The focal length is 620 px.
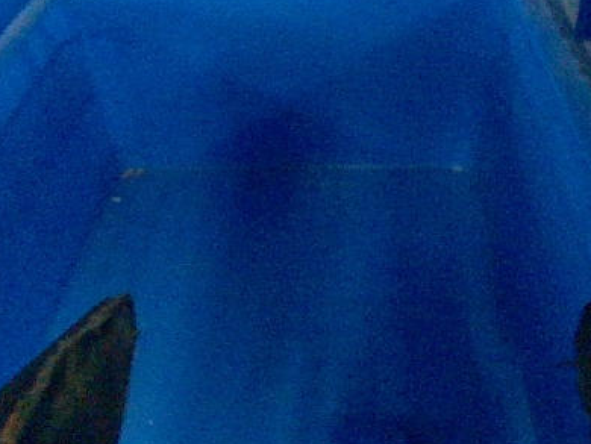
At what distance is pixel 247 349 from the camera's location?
1.285 feet

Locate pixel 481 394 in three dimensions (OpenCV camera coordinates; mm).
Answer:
(107, 99, 354)

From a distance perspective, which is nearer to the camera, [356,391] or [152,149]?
[356,391]

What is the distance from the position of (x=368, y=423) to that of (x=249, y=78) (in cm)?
25.1

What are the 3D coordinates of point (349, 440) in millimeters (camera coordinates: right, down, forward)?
(30, 122, 346)

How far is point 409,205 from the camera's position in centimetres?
45.9

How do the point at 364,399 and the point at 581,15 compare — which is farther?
the point at 581,15

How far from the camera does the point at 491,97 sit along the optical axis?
40.0cm

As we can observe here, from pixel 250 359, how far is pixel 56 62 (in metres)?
0.24

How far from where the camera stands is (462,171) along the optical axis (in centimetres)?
47.3

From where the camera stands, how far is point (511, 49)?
35.8 centimetres

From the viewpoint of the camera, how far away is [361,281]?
1.376 ft

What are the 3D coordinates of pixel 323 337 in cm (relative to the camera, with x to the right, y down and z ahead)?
(1.8, 7.3, 39.3)

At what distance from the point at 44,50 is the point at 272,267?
0.21 meters

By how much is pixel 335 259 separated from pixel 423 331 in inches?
3.20

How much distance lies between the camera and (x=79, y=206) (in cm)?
44.2

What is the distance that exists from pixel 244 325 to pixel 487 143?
207mm

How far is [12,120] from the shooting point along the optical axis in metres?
0.36

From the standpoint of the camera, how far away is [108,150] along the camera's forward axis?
1.584 feet

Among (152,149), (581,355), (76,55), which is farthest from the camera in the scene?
(152,149)

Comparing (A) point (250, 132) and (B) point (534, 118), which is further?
(A) point (250, 132)

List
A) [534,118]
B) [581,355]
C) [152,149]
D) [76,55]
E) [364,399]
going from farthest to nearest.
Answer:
[152,149] > [76,55] > [364,399] > [534,118] > [581,355]

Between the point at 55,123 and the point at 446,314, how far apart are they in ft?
0.94
